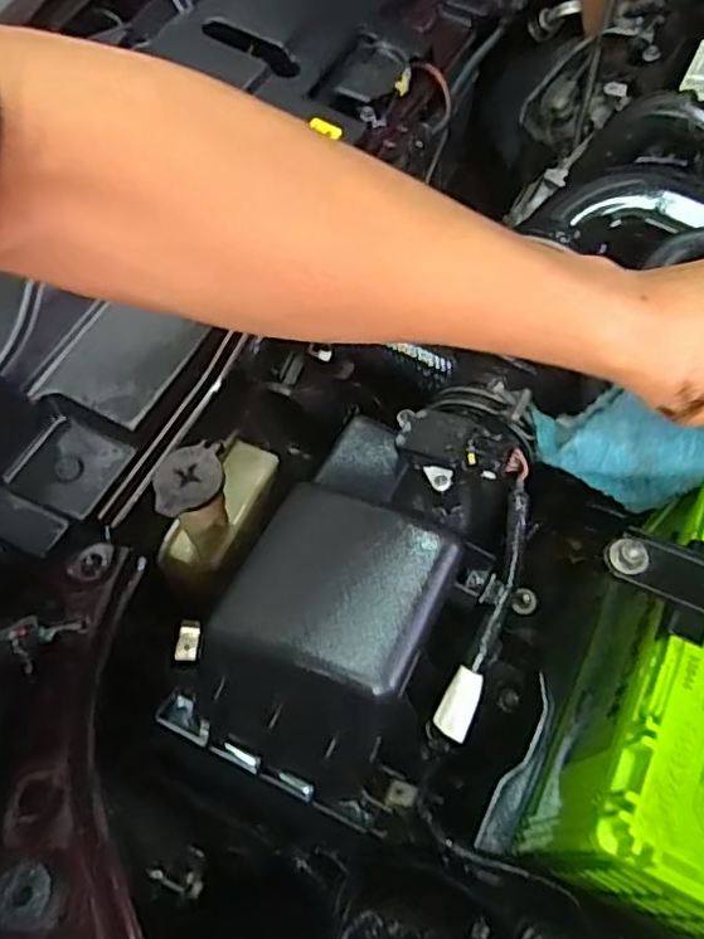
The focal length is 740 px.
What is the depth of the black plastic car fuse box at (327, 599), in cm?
37.8
